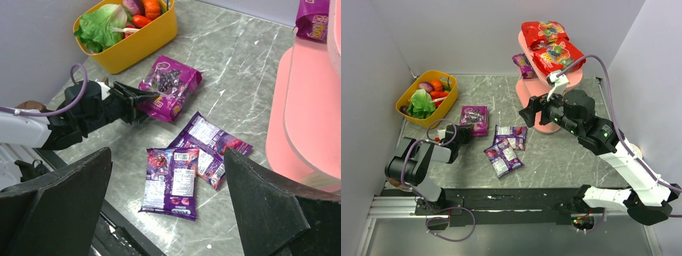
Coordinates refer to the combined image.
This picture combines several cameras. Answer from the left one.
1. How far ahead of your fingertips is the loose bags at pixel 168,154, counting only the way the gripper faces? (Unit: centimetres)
19.7 centimetres
